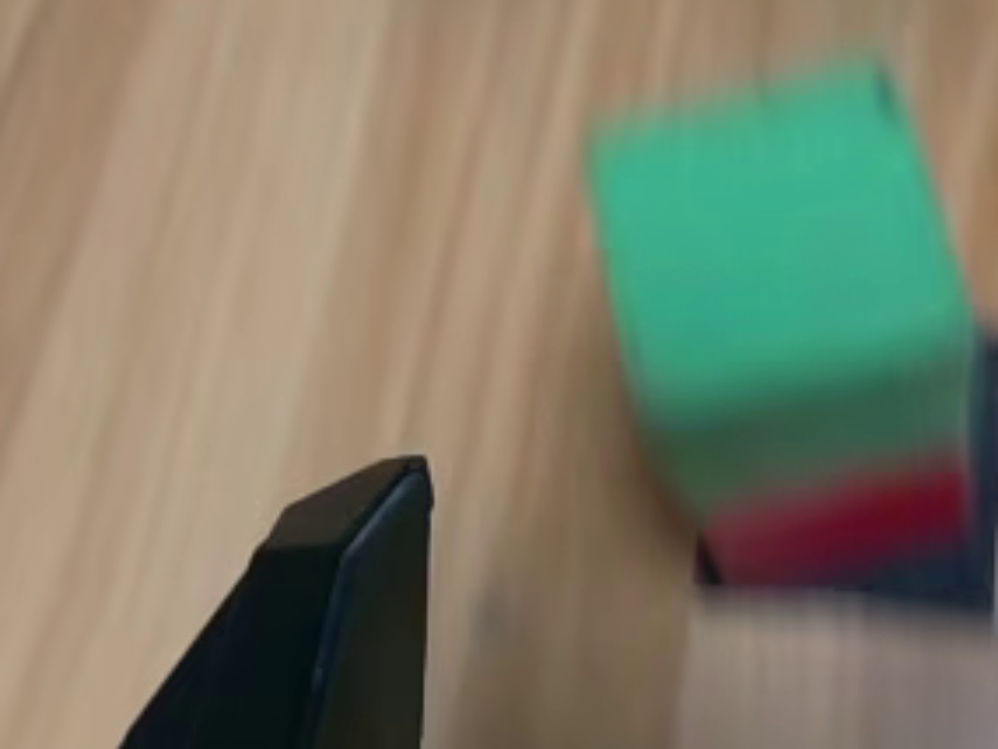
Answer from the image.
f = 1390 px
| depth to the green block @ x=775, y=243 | 7 in |
